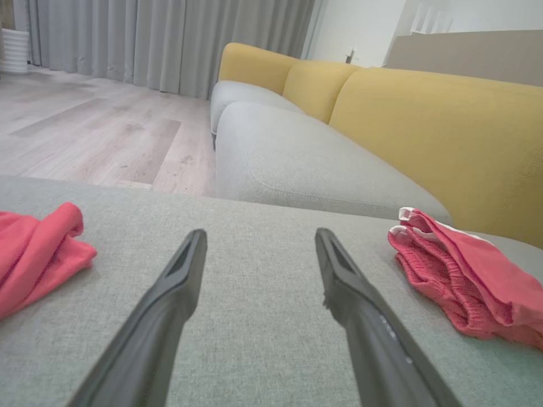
Point (536, 76) is at a depth of 91.0 centimetres.
Point (313, 24) is at a depth of 324.0 centimetres.
Point (533, 337) is at a depth of 23.5 centimetres.
Point (525, 134) is at a depth of 64.3 centimetres.
Point (119, 202) is at a depth of 30.2 centimetres.
Point (18, 25) is at a depth of 255.4 centimetres.
Seen from the camera, point (0, 312) lies at a depth of 14.5 centimetres.
